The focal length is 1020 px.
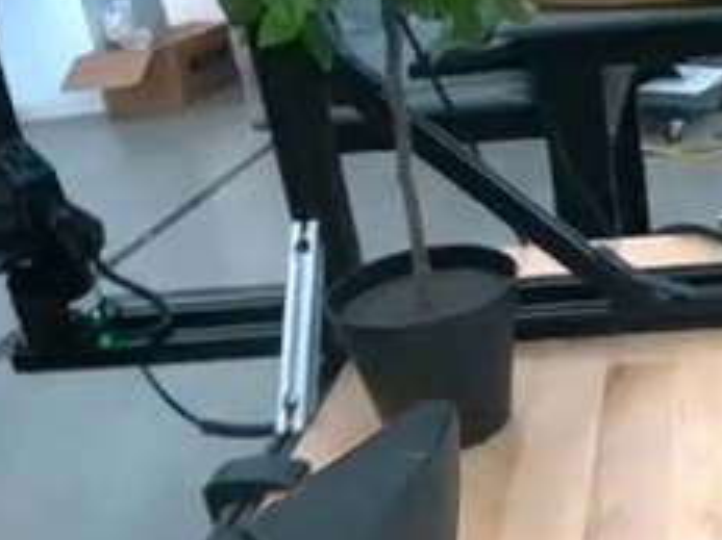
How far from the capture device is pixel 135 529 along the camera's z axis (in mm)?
2164

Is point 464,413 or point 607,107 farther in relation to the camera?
point 607,107

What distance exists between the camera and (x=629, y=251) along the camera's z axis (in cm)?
84.6

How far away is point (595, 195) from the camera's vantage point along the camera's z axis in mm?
1217

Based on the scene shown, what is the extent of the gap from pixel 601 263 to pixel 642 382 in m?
0.098

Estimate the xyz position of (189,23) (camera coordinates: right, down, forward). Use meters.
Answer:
(-0.956, -1.432, 6.188)

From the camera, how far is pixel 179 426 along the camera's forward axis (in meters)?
2.539

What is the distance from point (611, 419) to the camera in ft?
2.019

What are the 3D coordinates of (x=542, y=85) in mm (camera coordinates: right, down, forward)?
(215, -218, 1180)

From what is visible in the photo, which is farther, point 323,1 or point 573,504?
point 573,504

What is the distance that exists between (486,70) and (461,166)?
2.058 ft

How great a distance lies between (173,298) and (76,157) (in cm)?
457.0

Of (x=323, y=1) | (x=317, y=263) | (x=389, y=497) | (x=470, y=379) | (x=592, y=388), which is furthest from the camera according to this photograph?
(x=317, y=263)

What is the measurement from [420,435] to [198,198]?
13.970 ft

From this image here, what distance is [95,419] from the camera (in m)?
2.660

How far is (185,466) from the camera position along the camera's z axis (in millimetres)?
2347

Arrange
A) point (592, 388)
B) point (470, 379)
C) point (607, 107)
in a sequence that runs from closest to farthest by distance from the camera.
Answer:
1. point (470, 379)
2. point (592, 388)
3. point (607, 107)

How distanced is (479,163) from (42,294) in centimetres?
36.7

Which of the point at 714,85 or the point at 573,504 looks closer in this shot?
the point at 573,504

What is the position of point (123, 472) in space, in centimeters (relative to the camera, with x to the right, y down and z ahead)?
(-50.5, 44.8, 237.9)

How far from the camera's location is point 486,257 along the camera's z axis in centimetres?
65.9

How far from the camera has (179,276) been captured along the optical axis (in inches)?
137.66

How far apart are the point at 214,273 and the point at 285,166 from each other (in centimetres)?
276.6
